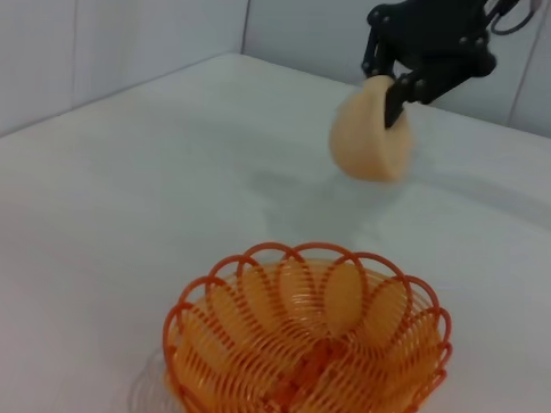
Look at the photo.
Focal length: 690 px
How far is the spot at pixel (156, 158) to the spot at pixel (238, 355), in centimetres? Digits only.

27.6

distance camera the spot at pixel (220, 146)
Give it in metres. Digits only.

0.662

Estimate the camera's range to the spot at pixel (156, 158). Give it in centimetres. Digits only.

60.9

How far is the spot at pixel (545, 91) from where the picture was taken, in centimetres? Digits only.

86.8

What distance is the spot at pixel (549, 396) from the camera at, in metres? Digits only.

0.419

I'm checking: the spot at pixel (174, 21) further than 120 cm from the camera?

no

